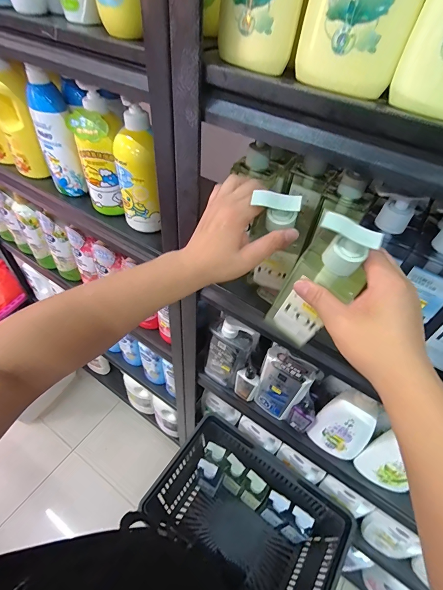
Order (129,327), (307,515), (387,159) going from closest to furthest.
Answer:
(387,159) → (129,327) → (307,515)

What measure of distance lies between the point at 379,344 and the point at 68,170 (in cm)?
66.1

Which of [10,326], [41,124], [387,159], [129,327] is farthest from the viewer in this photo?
[41,124]

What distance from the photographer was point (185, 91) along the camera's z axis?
348mm

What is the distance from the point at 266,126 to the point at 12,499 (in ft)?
5.714

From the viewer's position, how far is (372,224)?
0.404m

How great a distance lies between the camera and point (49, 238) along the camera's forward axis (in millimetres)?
881

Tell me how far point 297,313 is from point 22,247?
3.546 ft

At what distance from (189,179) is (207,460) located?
2.621ft

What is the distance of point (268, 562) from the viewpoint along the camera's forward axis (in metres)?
0.915

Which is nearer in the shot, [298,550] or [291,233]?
[291,233]

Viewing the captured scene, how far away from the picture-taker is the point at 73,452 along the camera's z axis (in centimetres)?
148.6

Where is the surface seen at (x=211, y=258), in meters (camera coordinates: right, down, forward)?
(-0.011, -0.043, 0.368)

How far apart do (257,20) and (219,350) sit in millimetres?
562

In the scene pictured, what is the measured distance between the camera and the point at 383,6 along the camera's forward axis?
242 mm

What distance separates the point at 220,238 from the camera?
0.364 m

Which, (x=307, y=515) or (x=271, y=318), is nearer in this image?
(x=271, y=318)

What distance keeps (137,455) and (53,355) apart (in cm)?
154.6

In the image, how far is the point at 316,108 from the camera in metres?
0.288

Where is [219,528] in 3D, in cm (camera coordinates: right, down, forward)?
(-0.7, 71.9, 96.3)

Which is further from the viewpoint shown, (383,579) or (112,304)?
(383,579)

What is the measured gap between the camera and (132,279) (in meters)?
0.348

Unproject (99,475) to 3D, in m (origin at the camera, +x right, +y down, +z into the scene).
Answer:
(-0.603, 0.893, 1.543)
